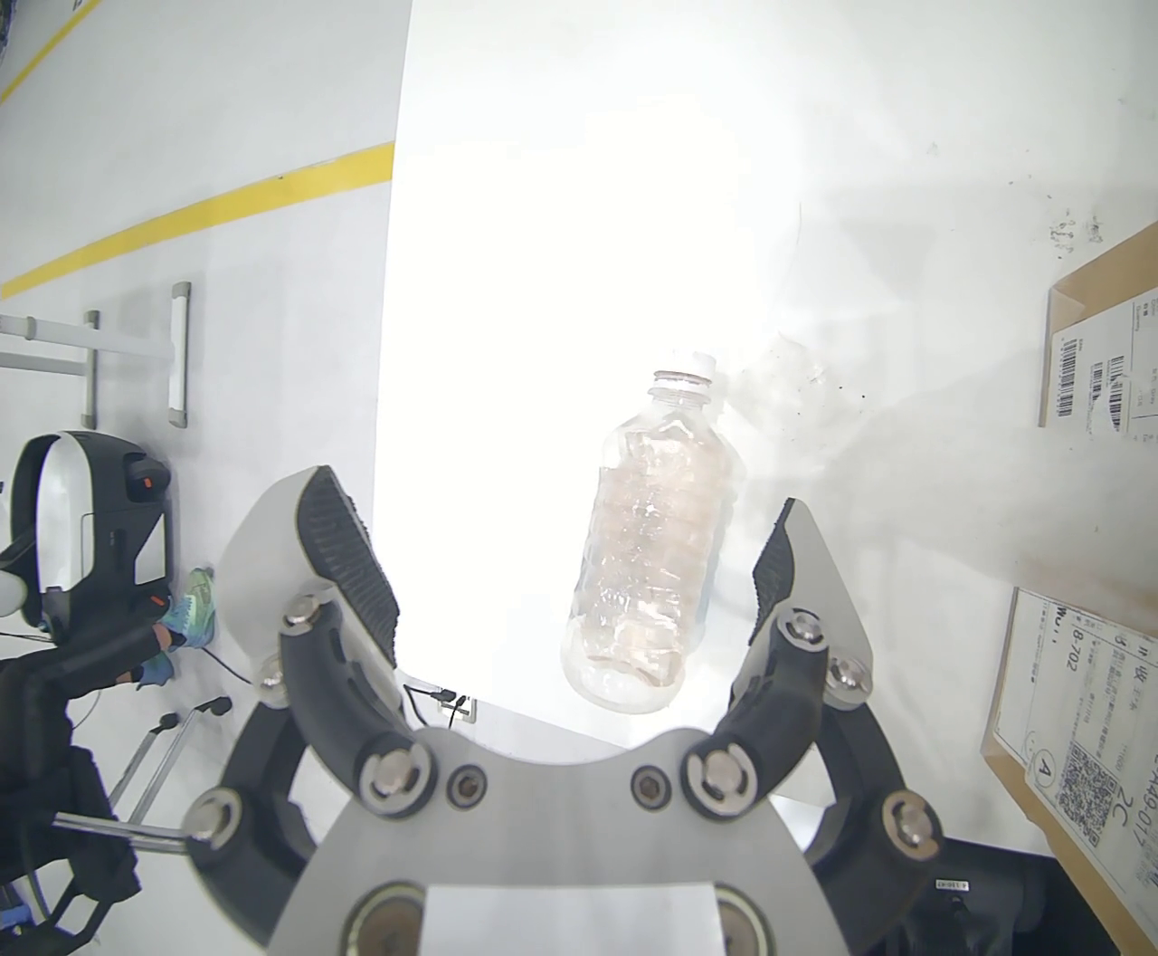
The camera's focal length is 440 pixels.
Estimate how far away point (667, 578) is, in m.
0.21
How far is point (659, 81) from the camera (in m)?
0.25
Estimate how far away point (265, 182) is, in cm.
122.6
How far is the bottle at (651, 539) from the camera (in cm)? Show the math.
Actual span ≈ 18.0 cm
Opposite edges: (615, 710), (690, 355)
Apparent span = √((690 - 615)² + (710 - 355)²) = 363 px
Depth = focal length × actual span / apparent span = 440 × 18.0 / 363 = 21.8 cm
